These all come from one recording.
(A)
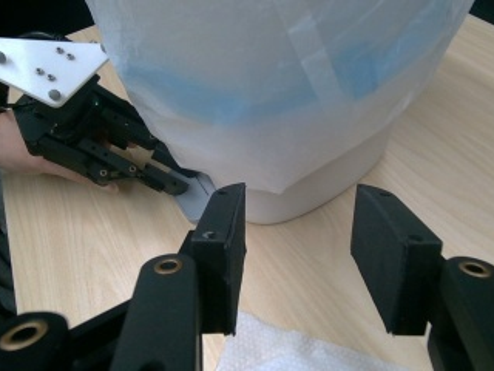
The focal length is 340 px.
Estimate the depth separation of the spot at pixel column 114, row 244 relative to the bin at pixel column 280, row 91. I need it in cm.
~15.2 centimetres.

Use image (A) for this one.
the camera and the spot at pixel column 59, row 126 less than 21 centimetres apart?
No.

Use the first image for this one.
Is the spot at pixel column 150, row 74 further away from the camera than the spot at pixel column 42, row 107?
No.

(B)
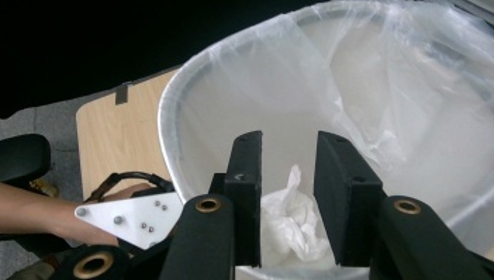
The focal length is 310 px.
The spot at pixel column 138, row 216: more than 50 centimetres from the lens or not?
No.

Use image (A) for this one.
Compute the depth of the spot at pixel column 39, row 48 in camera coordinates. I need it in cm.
~22.1 centimetres.

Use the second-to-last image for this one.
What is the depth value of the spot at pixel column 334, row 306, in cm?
~24.3 centimetres.

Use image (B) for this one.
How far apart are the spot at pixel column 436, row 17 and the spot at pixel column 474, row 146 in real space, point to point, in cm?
~8.8 centimetres.

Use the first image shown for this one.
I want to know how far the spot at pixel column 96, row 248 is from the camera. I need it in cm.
~30.4 centimetres.

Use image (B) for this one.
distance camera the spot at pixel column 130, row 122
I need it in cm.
~52.9 centimetres.

